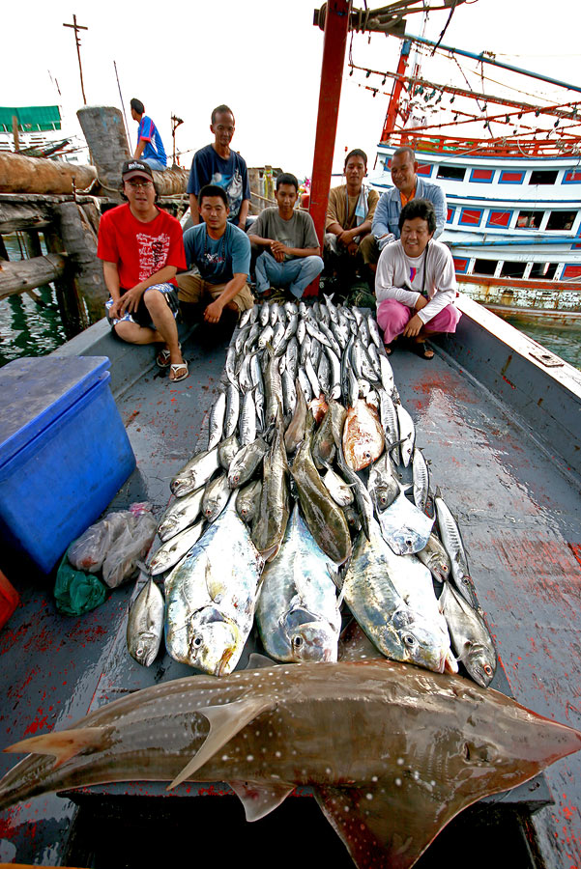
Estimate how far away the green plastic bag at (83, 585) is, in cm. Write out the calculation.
Endpoints: (66, 555), (66, 616)
Physical size ≈ 31.1 cm
Apparent size = 616 − 555 = 61 px
Focal length ≈ 370 px
Depth = focal length × physical size / apparent size = 370 × 31.1 / 61 = 188.6 cm
